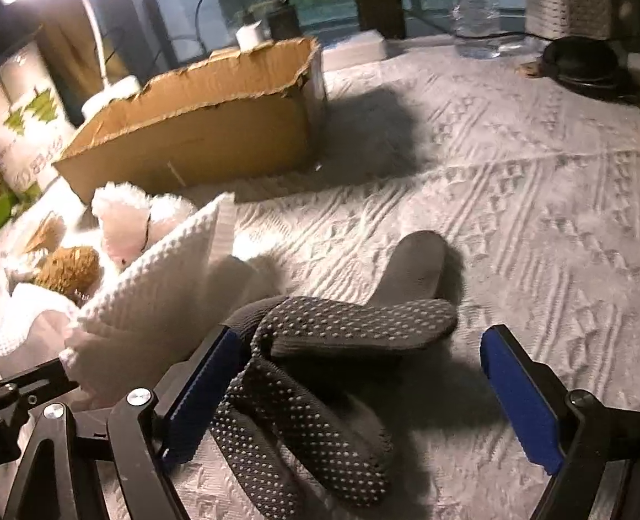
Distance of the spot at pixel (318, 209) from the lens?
20.6 centimeters
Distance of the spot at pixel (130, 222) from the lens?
17.2 centimeters
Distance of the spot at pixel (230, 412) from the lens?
12.4 centimeters
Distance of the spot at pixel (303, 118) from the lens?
20.8 centimeters
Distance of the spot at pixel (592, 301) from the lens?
11.8 centimeters
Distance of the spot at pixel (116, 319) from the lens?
13.1 centimeters
